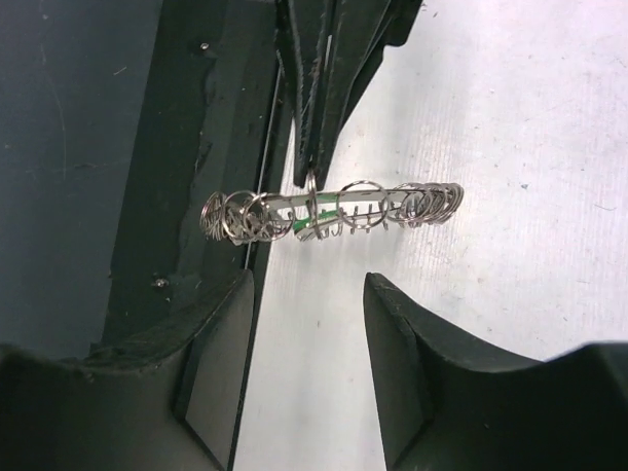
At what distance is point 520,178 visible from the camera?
362 mm

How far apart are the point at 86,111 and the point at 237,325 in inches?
15.77

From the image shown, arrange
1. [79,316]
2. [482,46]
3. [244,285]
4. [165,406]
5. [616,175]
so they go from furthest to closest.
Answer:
[79,316] > [482,46] > [616,175] > [244,285] > [165,406]

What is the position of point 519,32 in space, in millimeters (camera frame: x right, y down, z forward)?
(193, -191, 374)

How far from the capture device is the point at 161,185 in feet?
1.324

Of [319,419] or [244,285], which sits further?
[319,419]

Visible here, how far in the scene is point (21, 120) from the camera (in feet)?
1.414

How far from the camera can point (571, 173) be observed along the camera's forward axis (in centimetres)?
35.7

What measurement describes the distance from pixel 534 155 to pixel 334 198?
278mm

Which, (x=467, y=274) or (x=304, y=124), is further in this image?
(x=467, y=274)

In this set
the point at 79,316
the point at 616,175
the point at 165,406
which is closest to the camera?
the point at 165,406

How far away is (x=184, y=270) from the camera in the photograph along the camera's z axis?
0.393 metres

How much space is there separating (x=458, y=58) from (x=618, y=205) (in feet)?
0.636

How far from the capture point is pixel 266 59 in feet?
1.320

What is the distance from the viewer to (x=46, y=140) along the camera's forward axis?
42.5 cm

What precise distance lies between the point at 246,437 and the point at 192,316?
1.054ft

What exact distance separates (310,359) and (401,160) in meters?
0.201

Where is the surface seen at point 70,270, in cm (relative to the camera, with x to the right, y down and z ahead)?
(-24.7, 3.6, 40.8)

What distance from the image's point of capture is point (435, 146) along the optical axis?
374 mm

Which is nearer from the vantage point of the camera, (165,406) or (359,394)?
(165,406)

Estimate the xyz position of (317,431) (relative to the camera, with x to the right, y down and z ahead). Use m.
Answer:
(0.003, 0.176, 0.365)

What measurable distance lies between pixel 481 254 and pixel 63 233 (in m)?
0.411

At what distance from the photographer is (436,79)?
1.246ft
